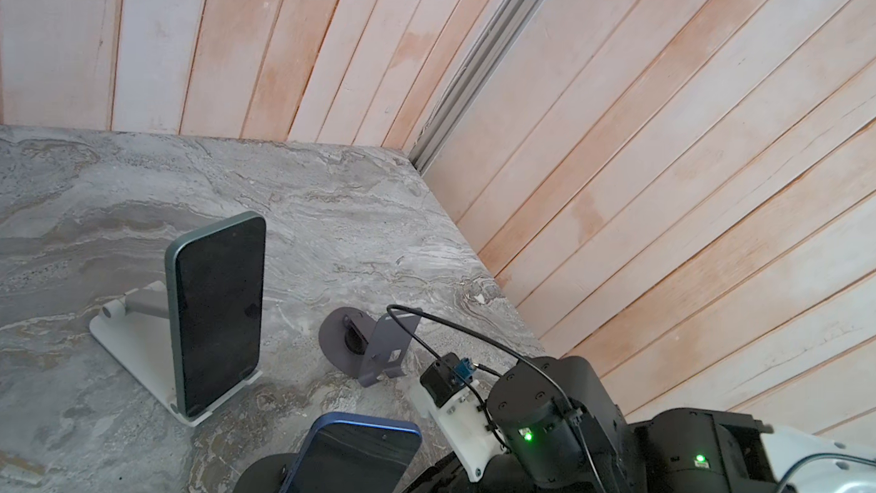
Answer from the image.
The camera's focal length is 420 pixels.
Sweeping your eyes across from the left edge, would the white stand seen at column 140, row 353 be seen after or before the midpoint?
before

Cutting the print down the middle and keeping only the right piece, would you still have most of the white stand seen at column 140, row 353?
no

